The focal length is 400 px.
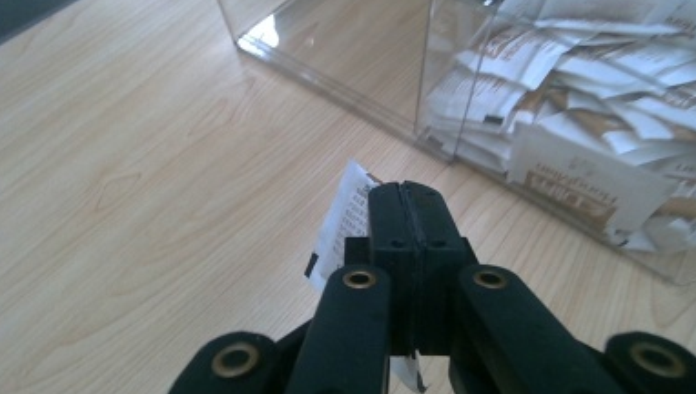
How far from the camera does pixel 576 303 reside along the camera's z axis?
0.192 m

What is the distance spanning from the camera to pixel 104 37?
0.310m

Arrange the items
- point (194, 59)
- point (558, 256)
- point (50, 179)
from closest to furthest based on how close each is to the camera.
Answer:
point (558, 256)
point (50, 179)
point (194, 59)

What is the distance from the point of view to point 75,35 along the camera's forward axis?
1.028 feet

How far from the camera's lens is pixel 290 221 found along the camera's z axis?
0.223 m

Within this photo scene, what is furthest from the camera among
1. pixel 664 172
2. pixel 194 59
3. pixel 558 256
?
pixel 194 59

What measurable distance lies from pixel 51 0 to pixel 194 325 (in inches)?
65.05

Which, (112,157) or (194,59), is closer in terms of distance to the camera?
(112,157)

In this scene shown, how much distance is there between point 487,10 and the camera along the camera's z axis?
0.145 meters

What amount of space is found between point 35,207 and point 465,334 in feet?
0.865

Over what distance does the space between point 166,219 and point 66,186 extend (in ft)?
0.232

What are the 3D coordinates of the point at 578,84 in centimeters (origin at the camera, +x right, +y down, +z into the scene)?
(10.9, -5.3, 18.1)

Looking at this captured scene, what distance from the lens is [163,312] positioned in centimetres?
20.2

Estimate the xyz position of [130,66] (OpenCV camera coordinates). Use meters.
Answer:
(-0.159, -0.096, 0.293)

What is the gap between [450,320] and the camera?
80 mm

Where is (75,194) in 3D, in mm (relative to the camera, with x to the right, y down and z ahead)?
(-162, -2, 240)

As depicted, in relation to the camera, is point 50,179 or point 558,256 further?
point 50,179

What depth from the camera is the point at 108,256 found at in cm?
21.9

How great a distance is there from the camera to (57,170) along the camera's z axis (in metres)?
0.249

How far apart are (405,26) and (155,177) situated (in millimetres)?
208

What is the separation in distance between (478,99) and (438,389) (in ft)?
0.463

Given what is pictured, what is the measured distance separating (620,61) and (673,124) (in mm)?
43

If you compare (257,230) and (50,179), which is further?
(50,179)
